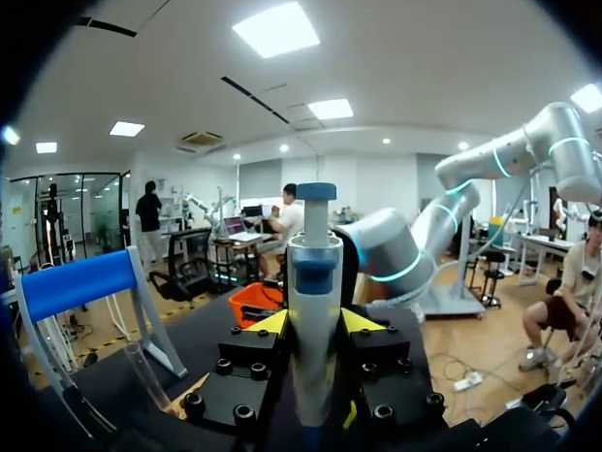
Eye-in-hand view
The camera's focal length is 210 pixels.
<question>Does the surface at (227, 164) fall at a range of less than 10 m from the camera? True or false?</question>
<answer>true</answer>
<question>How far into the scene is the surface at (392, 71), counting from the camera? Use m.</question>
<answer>roughly 1.64 m</answer>
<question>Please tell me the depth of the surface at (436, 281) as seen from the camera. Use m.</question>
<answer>roughly 2.51 m</answer>
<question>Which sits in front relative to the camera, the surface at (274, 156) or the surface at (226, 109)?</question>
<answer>the surface at (226, 109)</answer>
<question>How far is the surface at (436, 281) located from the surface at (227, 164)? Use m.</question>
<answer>roughly 6.22 m</answer>
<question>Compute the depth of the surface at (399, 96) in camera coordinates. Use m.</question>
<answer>roughly 2.18 m</answer>
